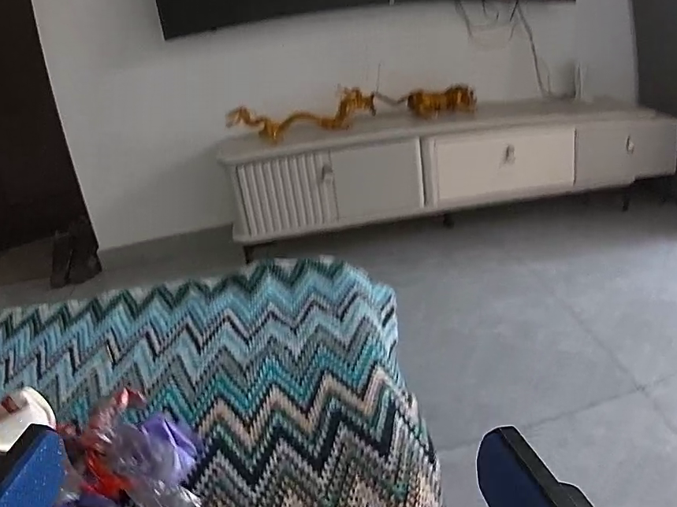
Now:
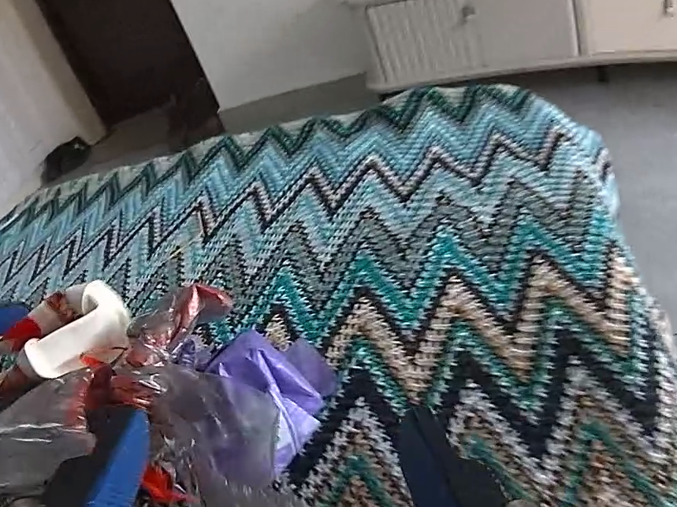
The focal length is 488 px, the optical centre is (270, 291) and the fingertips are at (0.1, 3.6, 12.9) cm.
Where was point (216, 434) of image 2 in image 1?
[141, 465]
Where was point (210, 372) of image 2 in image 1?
[138, 430]
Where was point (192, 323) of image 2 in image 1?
[124, 408]
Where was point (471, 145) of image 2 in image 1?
[295, 303]
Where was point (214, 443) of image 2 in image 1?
[142, 463]
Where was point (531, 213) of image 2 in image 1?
[326, 346]
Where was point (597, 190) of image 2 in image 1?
[374, 329]
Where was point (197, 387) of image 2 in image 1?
[131, 437]
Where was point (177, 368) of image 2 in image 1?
[121, 427]
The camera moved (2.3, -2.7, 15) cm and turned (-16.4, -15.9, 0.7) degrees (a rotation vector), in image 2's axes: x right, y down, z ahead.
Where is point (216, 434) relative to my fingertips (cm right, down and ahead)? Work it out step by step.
Same point in image 1: (141, 465)
Lens distortion: too large to triangulate
Estimated depth ≈ 14.9 cm
Right of the camera ≈ -1.7 cm
Down from the camera ≈ 4.6 cm
Offset = (right, down, depth) − fingertips = (-1.7, 4.6, 14.9) − (0.1, 3.6, 12.9) = (-1.8, 1.0, 2.0) cm
Would the fingertips close on that exact spot? no
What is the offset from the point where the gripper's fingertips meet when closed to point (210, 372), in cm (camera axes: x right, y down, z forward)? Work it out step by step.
Same point in image 1: (138, 430)
Lens distortion: too large to triangulate
Estimated depth ≈ 16.1 cm
Right of the camera = (x − centre x) × depth / focal length = (210 − 270) × 16.1 / 488 = -2.0 cm
Down from the camera = (y − centre y) × depth / focal length = (372 − 291) × 16.1 / 488 = 2.7 cm
Offset = (right, down, depth) − fingertips = (-2.0, 2.7, 16.1) − (0.1, 3.6, 12.9) = (-2.1, -0.9, 3.2) cm
Would the fingertips close on that exact spot? no
